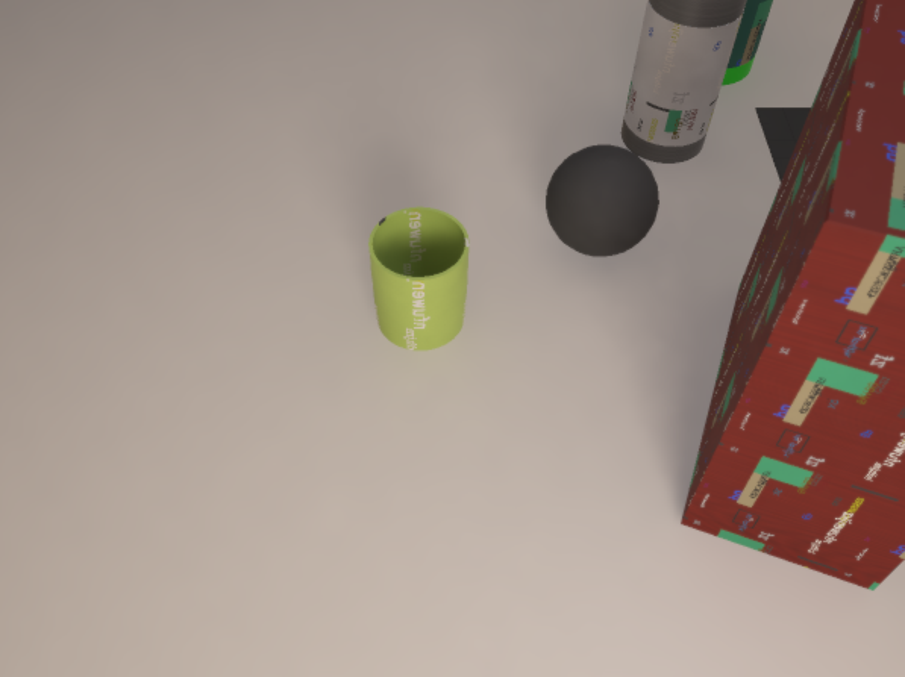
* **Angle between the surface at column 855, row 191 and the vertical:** 90°
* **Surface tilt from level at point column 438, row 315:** 89°
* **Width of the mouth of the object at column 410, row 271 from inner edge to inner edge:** 2 in
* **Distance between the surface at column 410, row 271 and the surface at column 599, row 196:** 5 in
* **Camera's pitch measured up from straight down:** 37°
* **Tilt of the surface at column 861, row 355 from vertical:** 0°
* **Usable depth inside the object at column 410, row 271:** 2 in
